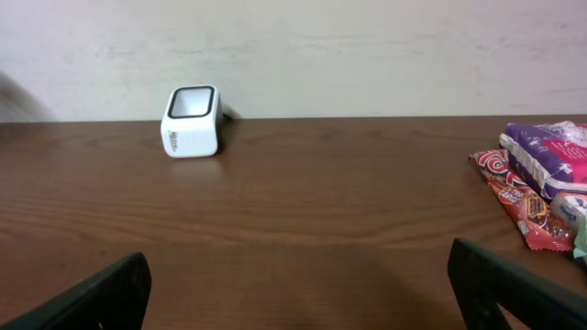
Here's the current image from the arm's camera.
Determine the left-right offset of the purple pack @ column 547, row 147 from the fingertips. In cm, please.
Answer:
30 centimetres right, more or less.
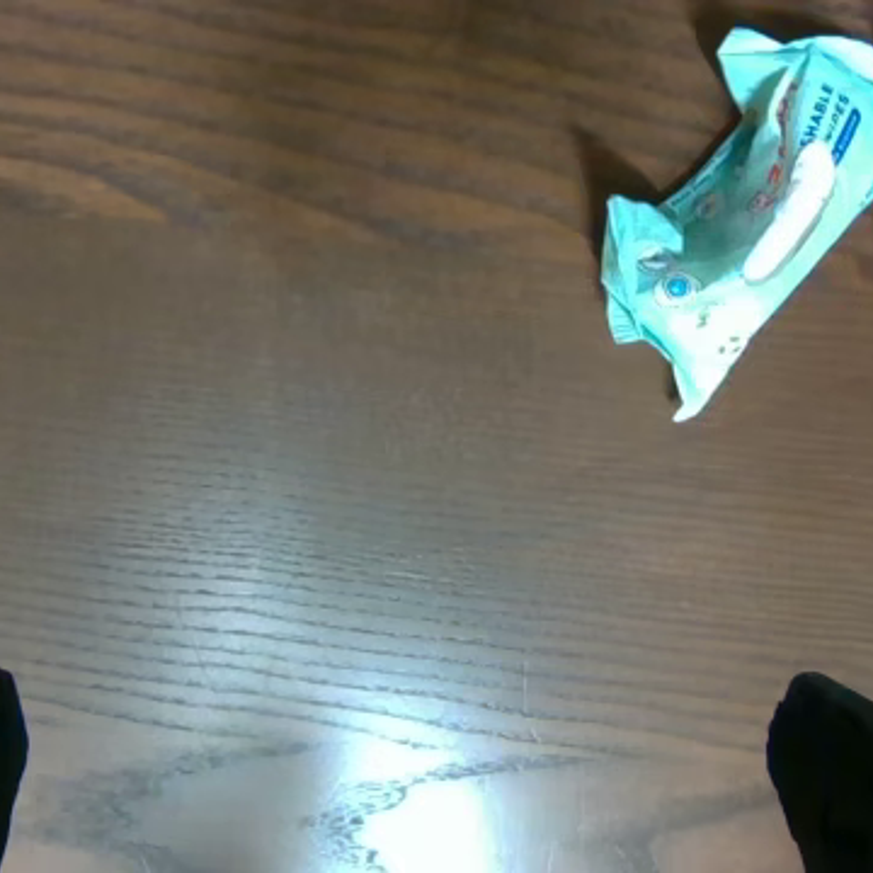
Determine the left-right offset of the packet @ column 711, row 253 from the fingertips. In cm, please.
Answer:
10 centimetres right, more or less.
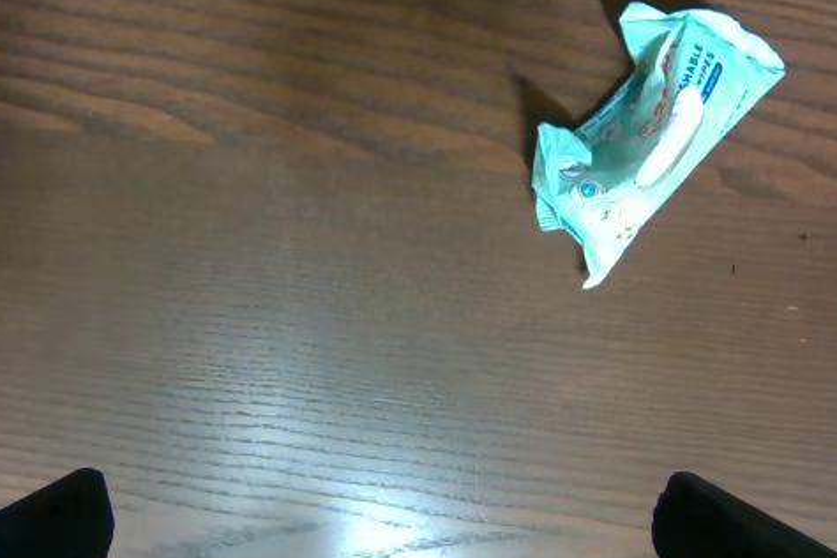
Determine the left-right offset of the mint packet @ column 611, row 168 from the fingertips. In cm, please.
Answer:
10 centimetres right, more or less.
